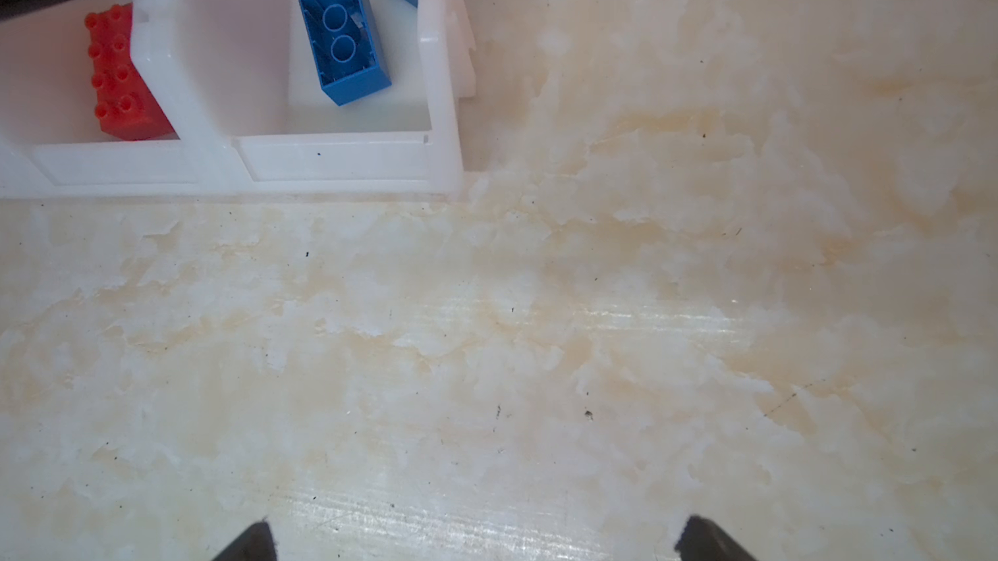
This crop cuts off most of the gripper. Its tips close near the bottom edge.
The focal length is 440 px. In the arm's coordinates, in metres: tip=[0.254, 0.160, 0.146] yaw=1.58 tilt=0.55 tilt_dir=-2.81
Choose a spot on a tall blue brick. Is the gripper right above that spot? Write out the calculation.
Tall blue brick: pixel (338, 16)
Spot straight below the gripper: (522, 413)
Offset right in the picture: about -0.091 m
Offset up in the picture: about 0.192 m
Picture right, in the arm's axes = (cos(yaw), sin(yaw)) = (cos(1.58), sin(1.58)) = (-0.009, 1.000)
Picture up, in the arm's axes = (-sin(yaw), cos(yaw)) = (-1.000, -0.009)
Move = offset right * picture right + offset up * picture up = -0.091 * (-0.009, 1.000) + 0.192 * (-1.000, -0.009) = (-0.191, -0.093) m
New position = tip + move = (0.254, 0.160) + (-0.191, -0.093) = (0.063, 0.067) m
Length of the move = sqrt((-0.191)^2 + (-0.093)^2) = 0.212 m
Lined up (within 0.02 m)? 0.212 >= 0.02, so no
